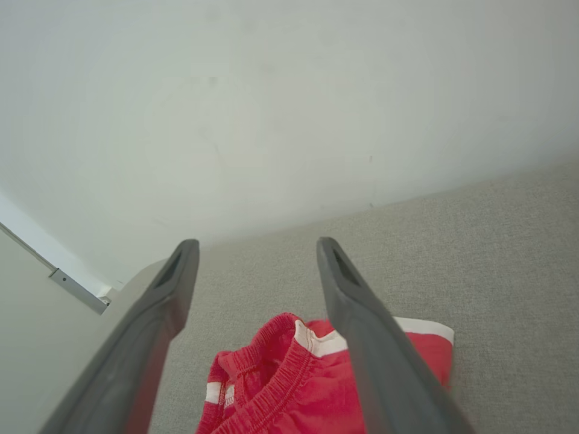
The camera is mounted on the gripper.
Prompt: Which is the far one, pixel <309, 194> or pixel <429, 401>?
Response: pixel <309, 194>

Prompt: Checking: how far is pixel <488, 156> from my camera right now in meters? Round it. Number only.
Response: 0.49

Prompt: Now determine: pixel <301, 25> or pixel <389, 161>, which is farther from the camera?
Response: pixel <389, 161>

